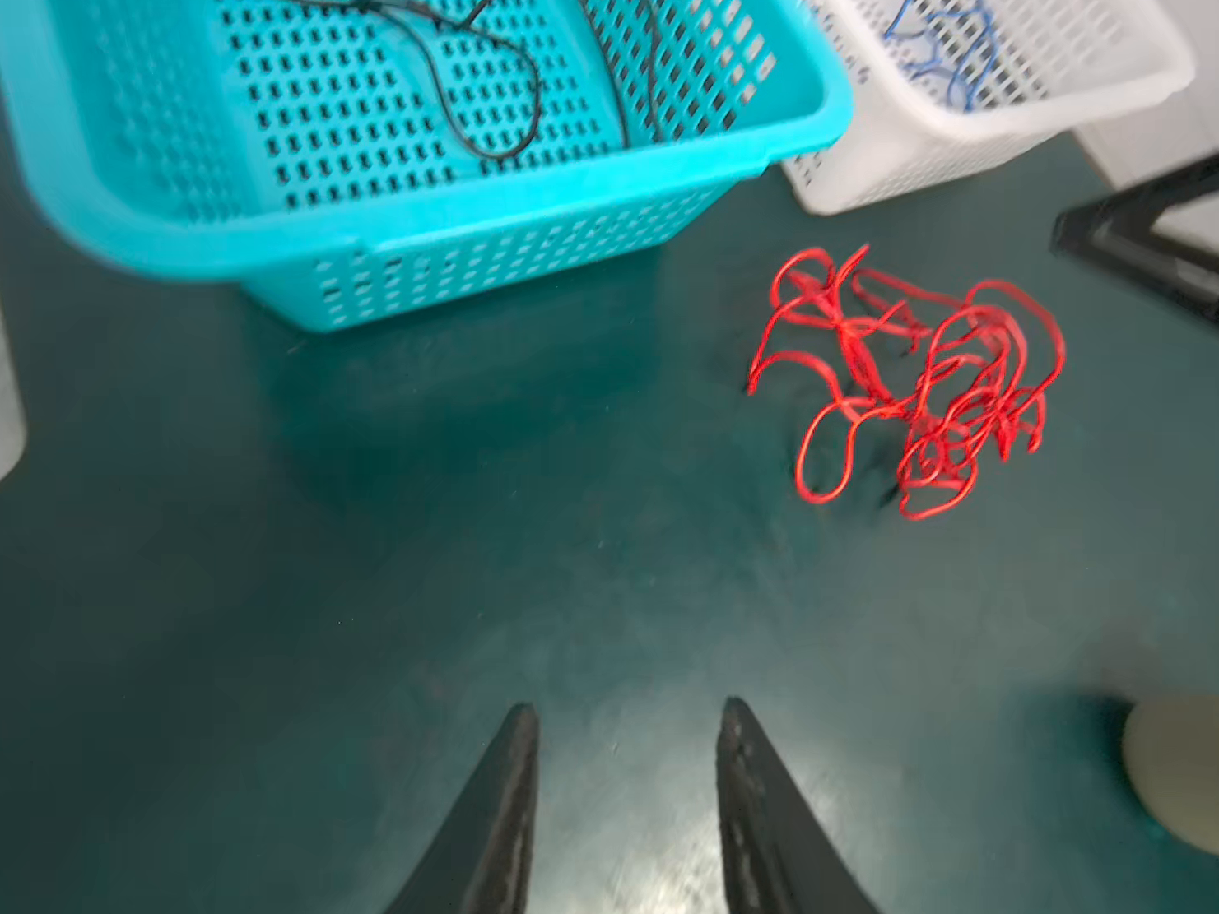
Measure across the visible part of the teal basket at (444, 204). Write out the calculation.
Real span ≈ 23.9 cm
Edge pixels: (13, 139), (837, 139)
Span in the image = 837 - 13 = 824 px
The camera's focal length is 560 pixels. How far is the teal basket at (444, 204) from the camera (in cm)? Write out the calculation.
Distance = focal length · real span / span in the image = 560 · 23.9 / 824 = 16.2 cm
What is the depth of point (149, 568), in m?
0.193
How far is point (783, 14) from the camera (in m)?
0.230
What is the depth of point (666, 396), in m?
0.275
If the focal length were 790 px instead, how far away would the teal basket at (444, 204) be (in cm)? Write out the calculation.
Distance = focal length · real span / span in the image = 790 · 23.9 / 824 = 22.9 cm
